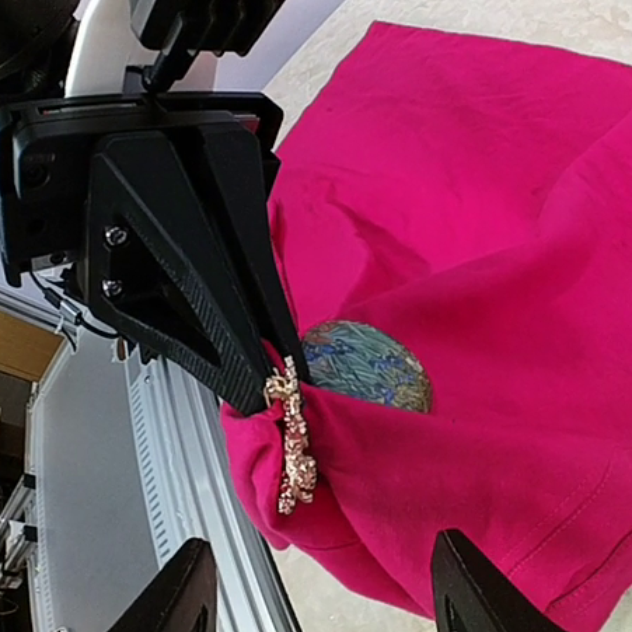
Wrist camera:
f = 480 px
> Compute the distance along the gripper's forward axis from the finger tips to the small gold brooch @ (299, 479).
16 mm.
